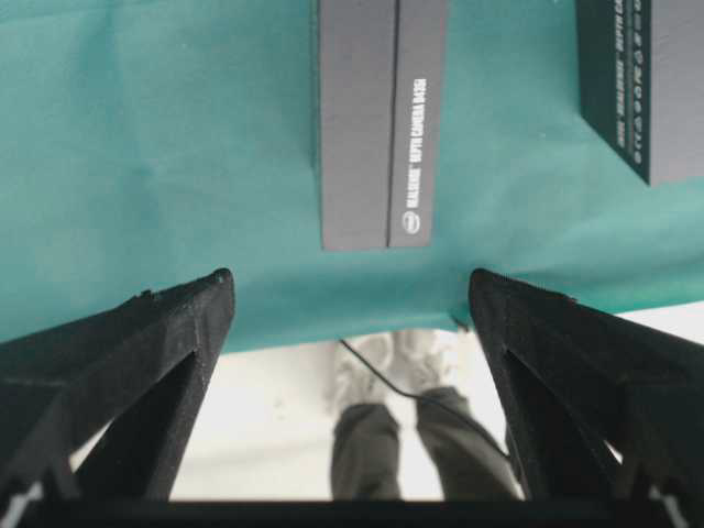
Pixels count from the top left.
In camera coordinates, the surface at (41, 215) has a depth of 400 mm.
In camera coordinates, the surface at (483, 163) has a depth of 422 mm.
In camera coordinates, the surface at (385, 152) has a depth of 302 mm.
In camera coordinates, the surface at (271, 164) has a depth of 402 mm.
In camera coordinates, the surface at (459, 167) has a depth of 421 mm.
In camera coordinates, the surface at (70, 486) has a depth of 89 mm.
